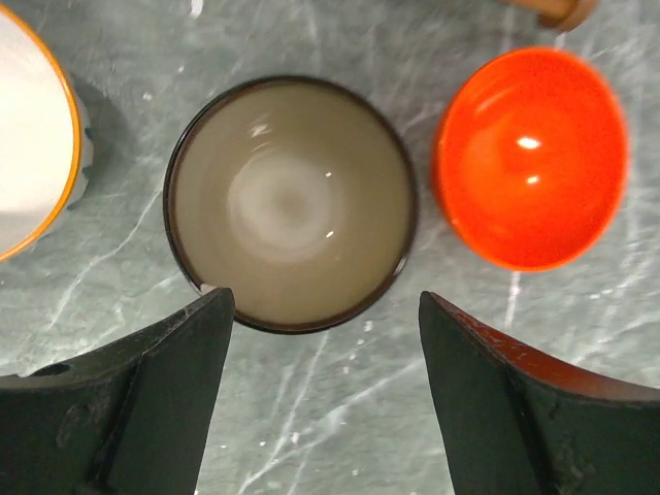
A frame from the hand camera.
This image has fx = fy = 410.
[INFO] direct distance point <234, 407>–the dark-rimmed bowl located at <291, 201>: 126 mm
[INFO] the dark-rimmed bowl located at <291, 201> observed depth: 231 mm
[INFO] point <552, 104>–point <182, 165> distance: 196 mm
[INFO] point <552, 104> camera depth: 220 mm
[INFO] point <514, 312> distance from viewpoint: 275 mm
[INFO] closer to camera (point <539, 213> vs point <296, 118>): Point <296, 118>
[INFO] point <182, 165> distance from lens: 165 mm
